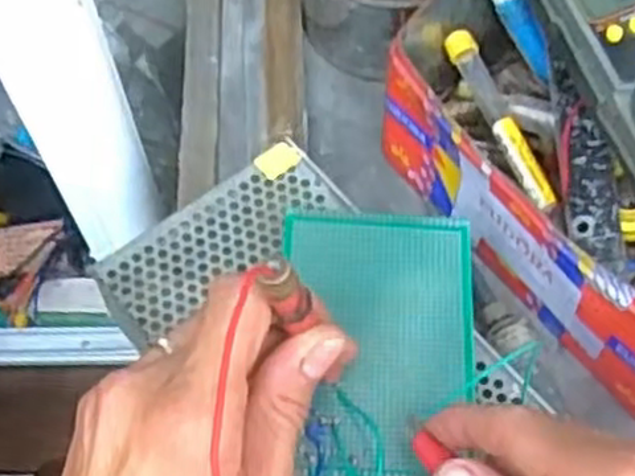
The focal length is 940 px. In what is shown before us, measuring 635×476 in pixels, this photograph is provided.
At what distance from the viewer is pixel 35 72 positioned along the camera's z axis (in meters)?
0.43

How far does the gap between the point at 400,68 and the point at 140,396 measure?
0.23m

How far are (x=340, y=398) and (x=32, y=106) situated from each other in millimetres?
201

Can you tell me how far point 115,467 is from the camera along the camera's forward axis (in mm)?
284

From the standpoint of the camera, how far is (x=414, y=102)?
453mm

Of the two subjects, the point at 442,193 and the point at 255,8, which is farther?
the point at 255,8

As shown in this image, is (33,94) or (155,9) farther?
(155,9)

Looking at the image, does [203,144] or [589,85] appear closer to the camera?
[589,85]

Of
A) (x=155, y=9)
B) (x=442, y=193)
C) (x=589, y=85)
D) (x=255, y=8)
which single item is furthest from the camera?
(x=155, y=9)

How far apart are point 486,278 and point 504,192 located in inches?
2.49

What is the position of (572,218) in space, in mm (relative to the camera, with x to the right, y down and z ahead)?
(120, -9, 441)

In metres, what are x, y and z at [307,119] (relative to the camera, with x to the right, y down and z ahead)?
(-0.005, -0.064, 0.521)

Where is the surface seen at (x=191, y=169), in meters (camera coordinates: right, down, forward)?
(-0.067, -0.036, 0.510)

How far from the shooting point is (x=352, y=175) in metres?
0.52

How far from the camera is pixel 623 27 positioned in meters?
0.42

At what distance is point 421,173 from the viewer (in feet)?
1.62

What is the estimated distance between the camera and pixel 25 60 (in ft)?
1.39

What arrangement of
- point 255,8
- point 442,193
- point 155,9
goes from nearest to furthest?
1. point 442,193
2. point 255,8
3. point 155,9

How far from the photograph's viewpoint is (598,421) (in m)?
0.43

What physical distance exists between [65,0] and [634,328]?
10.80 inches

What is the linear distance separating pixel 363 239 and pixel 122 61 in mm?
355

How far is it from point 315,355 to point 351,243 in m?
0.10

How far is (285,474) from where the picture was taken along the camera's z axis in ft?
1.00
